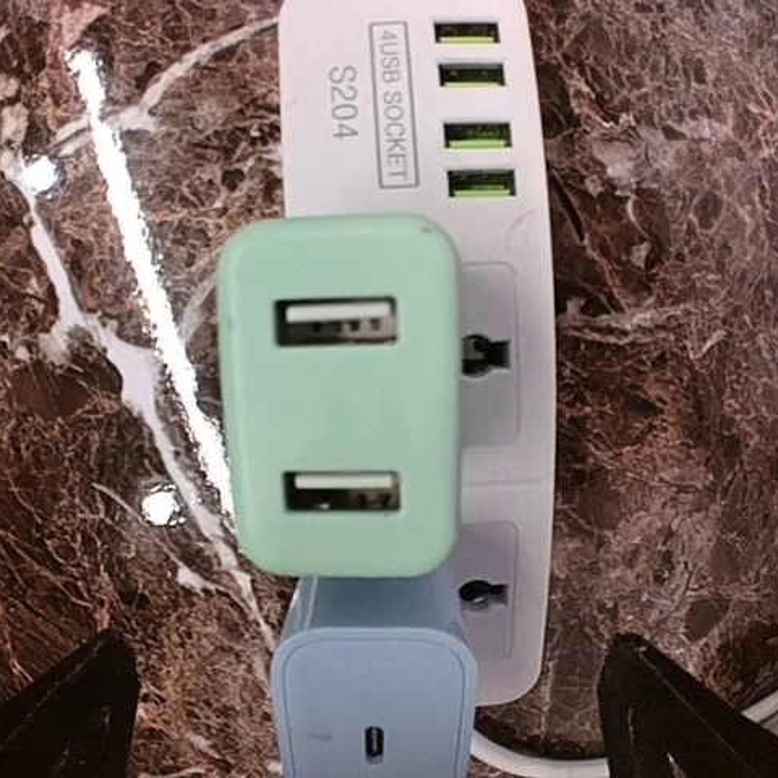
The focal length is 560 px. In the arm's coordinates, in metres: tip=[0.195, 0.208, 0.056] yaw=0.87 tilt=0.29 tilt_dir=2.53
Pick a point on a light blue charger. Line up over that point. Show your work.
Light blue charger: pixel (371, 705)
Spot straight below the gripper: (371, 672)
Error right in the picture ≈ 0.001 m
Error up in the picture ≈ 0.014 m (measured in the arm's xy plane; from this camera angle, the point appears below the landing spot)
Picture right, in the arm's axes = (cos(yaw), sin(yaw)) = (cos(0.87), sin(0.87)) = (0.645, 0.764)
Picture up, in the arm's axes = (-sin(yaw), cos(yaw)) = (-0.764, 0.645)
Move = error right * picture right + error up * picture up = 0.001 * (0.645, 0.764) + 0.014 * (-0.764, 0.645) = (-0.010, 0.010) m
New position = tip + move = (0.195, 0.208) + (-0.010, 0.010) = (0.185, 0.218) m
Distance to move = sqrt((-0.010)^2 + 0.010^2) = 0.014 m
Lined up to begin with (within 0.02 m)? 0.014 < 0.02, so yes
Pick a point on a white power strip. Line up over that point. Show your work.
White power strip: pixel (417, 146)
Spot straight below the gripper: (371, 672)
Error right in the picture ≈ 0.008 m
Error up in the picture ≈ 0.094 m
Picture right, in the arm's axes = (cos(yaw), sin(yaw)) = (cos(0.87), sin(0.87)) = (0.645, 0.764)
Picture up, in the arm's axes = (-sin(yaw), cos(yaw)) = (-0.764, 0.645)
Move = error right * picture right + error up * picture up = 0.008 * (0.645, 0.764) + 0.094 * (-0.764, 0.645) = (-0.067, 0.067) m
New position = tip + move = (0.195, 0.208) + (-0.067, 0.067) = (0.128, 0.275) m
Distance to move = sqrt((-0.067)^2 + 0.067^2) = 0.095 m
Lined up to begin with (within 0.02 m)? 0.095 >= 0.02, so no
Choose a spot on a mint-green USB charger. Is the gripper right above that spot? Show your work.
Mint-green USB charger: pixel (336, 418)
Spot straight below the gripper: (371, 672)
Error right in the picture ≈ -0.003 m
Error up in the picture ≈ 0.054 m
Picture right, in the arm's axes = (cos(yaw), sin(yaw)) = (cos(0.87), sin(0.87)) = (0.645, 0.764)
Picture up, in the arm's axes = (-sin(yaw), cos(yaw)) = (-0.764, 0.645)
Move = error right * picture right + error up * picture up = -0.003 * (0.645, 0.764) + 0.054 * (-0.764, 0.645) = (-0.043, 0.033) m
New position = tip + move = (0.195, 0.208) + (-0.043, 0.033) = (0.152, 0.241) m
Distance to move = sqrt((-0.043)^2 + 0.033^2) = 0.054 m
Lined up (within 0.02 m)? 0.054 >= 0.02, so no
